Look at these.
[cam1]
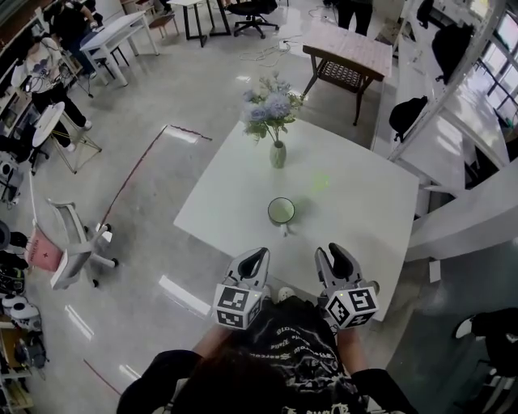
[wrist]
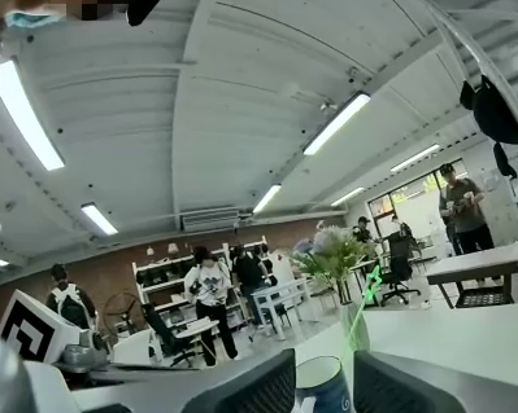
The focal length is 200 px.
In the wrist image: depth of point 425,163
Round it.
477 cm
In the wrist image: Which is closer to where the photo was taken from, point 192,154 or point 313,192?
point 192,154
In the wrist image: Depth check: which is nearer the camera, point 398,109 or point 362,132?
point 398,109
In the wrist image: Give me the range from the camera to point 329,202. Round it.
639 cm
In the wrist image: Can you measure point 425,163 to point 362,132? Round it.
257 cm
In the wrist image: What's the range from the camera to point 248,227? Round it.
718 cm
